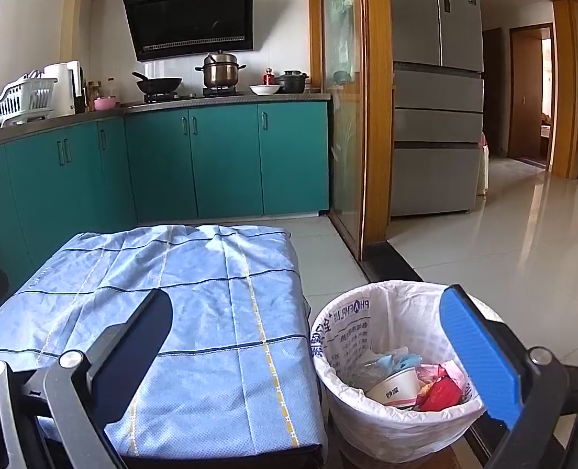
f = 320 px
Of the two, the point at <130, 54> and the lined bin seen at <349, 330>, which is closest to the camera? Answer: lined bin seen at <349, 330>
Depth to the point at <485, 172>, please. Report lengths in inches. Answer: 92.1
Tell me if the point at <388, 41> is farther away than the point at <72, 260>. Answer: Yes.
